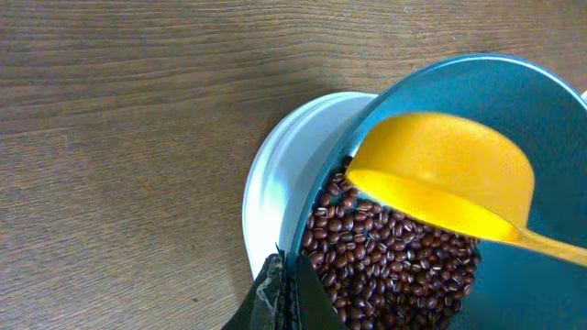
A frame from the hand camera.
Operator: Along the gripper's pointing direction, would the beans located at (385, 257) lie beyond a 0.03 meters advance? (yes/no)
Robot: Yes
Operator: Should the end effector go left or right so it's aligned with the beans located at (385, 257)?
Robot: Right
